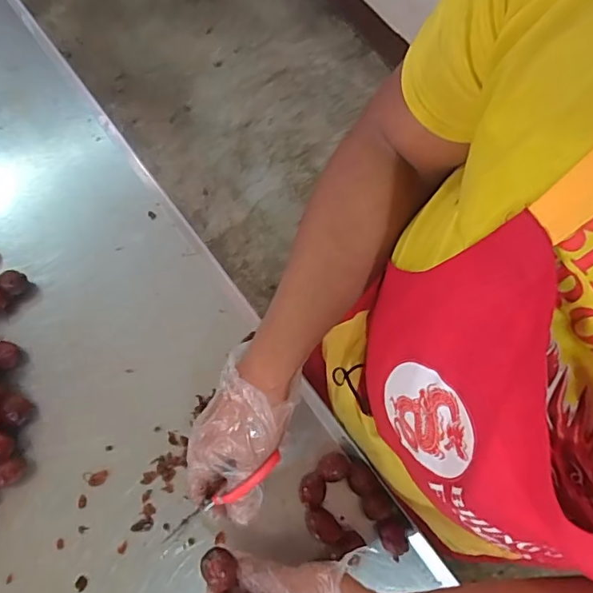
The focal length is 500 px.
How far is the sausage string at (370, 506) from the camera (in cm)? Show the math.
Edges: (304, 519), (405, 519)
Actual span ≈ 12.0 cm
Span in the image = 405 − 304 = 101 px
Depth = focal length × actual span / span in the image = 500 × 12.0 / 101 = 59.4 cm
